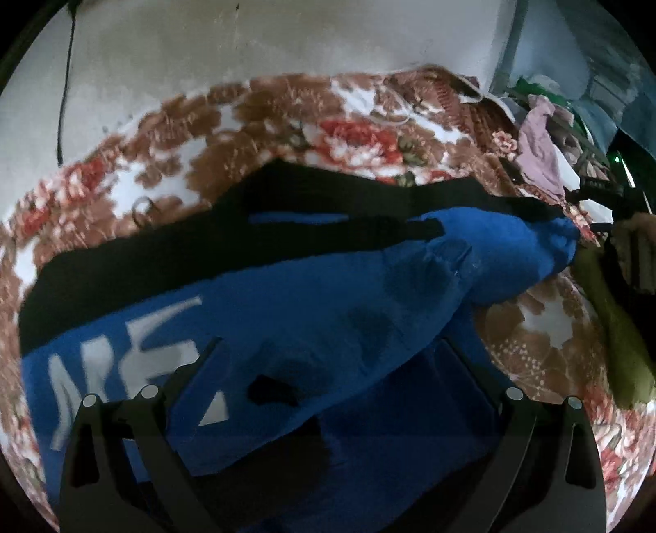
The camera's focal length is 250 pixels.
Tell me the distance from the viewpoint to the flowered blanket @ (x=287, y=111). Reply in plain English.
Somewhere near 38.9 centimeters.
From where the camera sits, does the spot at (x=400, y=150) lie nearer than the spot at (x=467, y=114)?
yes
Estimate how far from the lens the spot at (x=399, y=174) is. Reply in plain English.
About 38.1 centimeters.
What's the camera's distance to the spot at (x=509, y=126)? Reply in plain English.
Estimated at 53.8 centimeters.
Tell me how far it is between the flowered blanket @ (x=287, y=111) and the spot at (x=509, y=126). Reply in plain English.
66.4 centimeters
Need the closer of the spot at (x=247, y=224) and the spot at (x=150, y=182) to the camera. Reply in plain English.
The closer one is the spot at (x=247, y=224).
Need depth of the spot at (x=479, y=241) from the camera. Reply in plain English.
28.2 centimeters, roughly.
